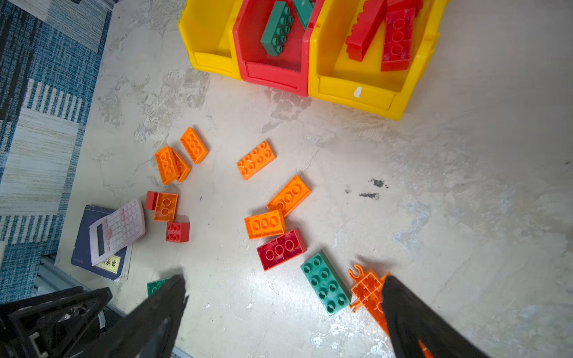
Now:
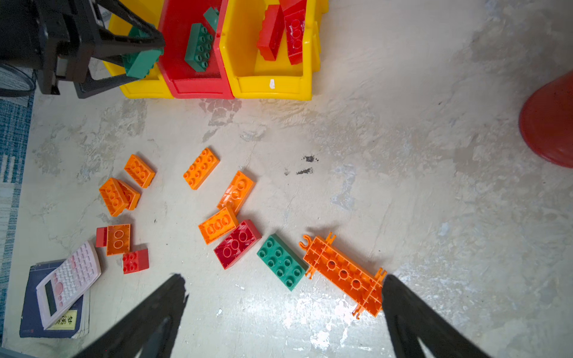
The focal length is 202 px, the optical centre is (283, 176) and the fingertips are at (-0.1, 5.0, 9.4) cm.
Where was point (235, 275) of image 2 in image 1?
[271, 277]
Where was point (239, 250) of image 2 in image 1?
[283, 257]
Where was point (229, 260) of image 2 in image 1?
[270, 263]
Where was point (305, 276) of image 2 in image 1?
[349, 307]
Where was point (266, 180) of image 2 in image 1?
[322, 192]
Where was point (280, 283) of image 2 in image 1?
[317, 302]
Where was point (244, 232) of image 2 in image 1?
[292, 240]
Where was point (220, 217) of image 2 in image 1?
[269, 217]
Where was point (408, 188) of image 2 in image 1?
[494, 251]
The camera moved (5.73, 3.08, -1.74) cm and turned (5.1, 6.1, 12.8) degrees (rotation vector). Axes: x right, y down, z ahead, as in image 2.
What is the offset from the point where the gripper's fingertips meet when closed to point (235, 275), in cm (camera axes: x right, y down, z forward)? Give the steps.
Same point in image 1: (271, 277)
Lens distortion: small
With the camera's turn undone = (271, 277) rotated by (-5.1, -6.1, -12.8) degrees = (274, 304)
Parallax in x = 274 − 235 = 39 px
Pixels from centre = 274 − 283 = -9 px
Depth = (focal length × move right − pixels from centre × move ahead) / parallax = (202 × 5.73 − (-9) × (-1.74)) / 39 = (1157.46 − 15.66) / 39 = 1141.8 / 39 = 29.3 cm
Right of the camera ≈ -6.9 cm
Down from the camera ≈ 13.4 cm
From the fingertips = (right, down, depth) − fingertips = (-6.9, 13.4, 29.3) − (-0.1, 5.0, 9.4) = (-6.8, 8.4, 19.9) cm
Between the fingers? no
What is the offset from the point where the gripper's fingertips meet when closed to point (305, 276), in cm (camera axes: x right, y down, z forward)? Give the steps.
Same point in image 1: (349, 307)
Lens distortion: small
With the camera's turn undone = (349, 307) rotated by (-5.1, -6.1, -12.8) degrees = (359, 312)
Parallax in x = 359 − 305 = 54 px
Pixels from centre = 359 − 283 = 76 px
Depth = (focal length × move right − pixels from centre × move ahead) / parallax = (202 × 5.73 − 76 × (-1.74)) / 54 = (1157.46 − (-132.24)) / 54 = 1289.7 / 54 = 23.9 cm
Right of the camera ≈ 2.7 cm
Down from the camera ≈ 11.0 cm
From the fingertips = (right, down, depth) − fingertips = (2.7, 11.0, 23.9) − (-0.1, 5.0, 9.4) = (2.8, 6.0, 14.5) cm
Between the fingers? no
